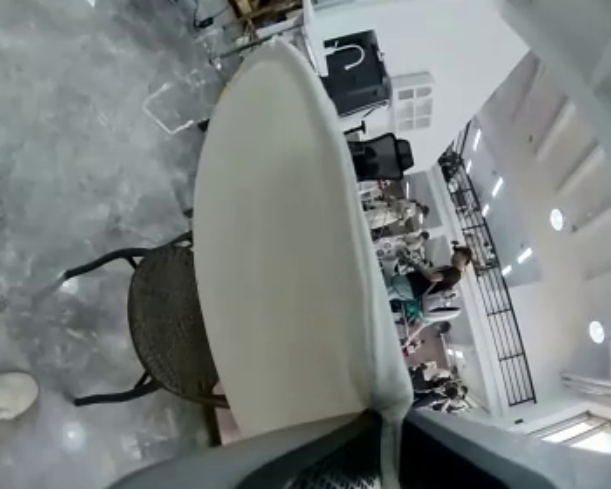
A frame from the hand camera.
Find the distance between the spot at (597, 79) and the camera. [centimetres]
About 98.8 cm.
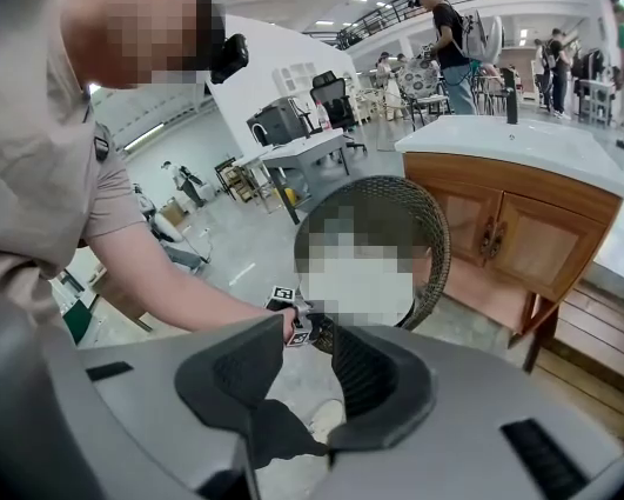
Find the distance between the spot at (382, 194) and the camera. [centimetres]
About 56.0 cm.
